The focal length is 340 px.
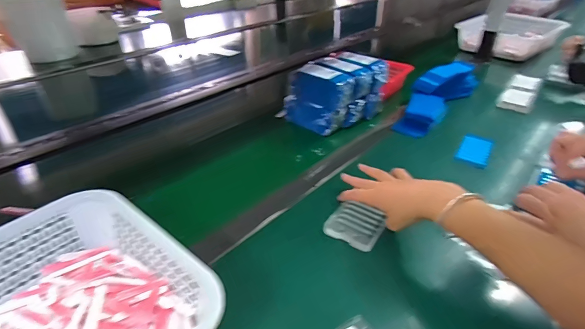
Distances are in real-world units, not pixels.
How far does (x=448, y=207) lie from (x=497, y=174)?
1.110ft

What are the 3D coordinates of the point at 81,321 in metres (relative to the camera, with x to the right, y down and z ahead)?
(-0.213, 0.158, 0.341)

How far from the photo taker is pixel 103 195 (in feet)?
1.361

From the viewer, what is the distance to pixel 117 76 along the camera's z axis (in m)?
1.323

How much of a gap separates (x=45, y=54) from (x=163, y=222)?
2.921ft

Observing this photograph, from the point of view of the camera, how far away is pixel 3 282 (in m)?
0.374

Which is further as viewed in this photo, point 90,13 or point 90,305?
point 90,13

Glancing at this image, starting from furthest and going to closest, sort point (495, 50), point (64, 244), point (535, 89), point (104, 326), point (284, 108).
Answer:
point (495, 50) → point (535, 89) → point (284, 108) → point (64, 244) → point (104, 326)

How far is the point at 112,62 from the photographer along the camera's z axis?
4.254 feet

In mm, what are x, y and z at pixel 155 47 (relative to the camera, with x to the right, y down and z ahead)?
(-673, -574, 1659)

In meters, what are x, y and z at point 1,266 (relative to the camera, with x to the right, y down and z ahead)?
(-0.318, 0.111, 0.370)

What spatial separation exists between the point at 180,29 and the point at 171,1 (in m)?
0.132

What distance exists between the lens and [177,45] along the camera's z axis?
1.697 meters

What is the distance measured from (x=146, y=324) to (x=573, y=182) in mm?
643

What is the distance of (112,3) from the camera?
1671mm

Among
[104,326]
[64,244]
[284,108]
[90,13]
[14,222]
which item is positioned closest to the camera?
[104,326]

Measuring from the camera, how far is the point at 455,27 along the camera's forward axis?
1.111 meters

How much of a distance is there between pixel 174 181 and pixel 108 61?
92.0cm

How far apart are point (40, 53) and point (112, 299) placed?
1086 millimetres

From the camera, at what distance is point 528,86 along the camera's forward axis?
2.847 ft

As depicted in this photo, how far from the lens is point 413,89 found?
2.767 feet

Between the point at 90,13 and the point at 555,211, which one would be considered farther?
the point at 90,13
